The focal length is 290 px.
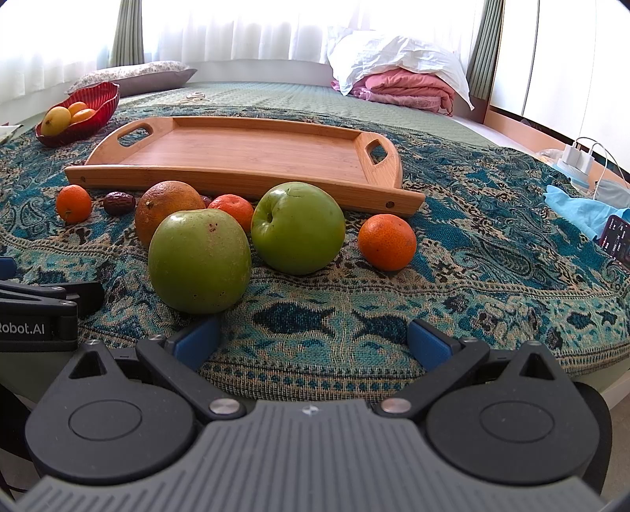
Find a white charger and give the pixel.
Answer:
(577, 157)

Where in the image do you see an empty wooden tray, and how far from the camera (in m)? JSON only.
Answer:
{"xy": [244, 149], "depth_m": 0.354}

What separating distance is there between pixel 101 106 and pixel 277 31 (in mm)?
1392

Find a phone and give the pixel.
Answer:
(618, 240)

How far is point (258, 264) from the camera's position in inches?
7.26

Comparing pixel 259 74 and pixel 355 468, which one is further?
pixel 259 74

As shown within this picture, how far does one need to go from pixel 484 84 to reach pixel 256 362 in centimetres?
194.4

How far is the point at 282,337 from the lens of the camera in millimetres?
141

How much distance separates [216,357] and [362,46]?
1541 mm

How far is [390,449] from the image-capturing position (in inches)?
1.70

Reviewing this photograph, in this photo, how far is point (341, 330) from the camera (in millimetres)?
148

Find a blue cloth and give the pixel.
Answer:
(579, 208)

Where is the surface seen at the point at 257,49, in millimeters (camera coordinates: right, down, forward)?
(-320, -1195, 1428)

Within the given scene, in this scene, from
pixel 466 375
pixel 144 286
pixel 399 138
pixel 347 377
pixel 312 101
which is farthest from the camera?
pixel 312 101

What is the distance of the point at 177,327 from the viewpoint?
138mm

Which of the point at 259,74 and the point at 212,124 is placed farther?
the point at 259,74

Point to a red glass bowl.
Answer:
(84,126)

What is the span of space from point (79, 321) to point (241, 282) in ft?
0.335

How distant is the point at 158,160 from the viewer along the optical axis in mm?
309

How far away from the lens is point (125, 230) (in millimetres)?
193

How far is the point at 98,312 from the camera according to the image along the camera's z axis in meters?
0.133

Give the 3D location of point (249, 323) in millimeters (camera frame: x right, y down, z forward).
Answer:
(-32, 37, 145)

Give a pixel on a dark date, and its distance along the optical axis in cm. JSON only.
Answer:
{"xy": [118, 203], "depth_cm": 20.5}
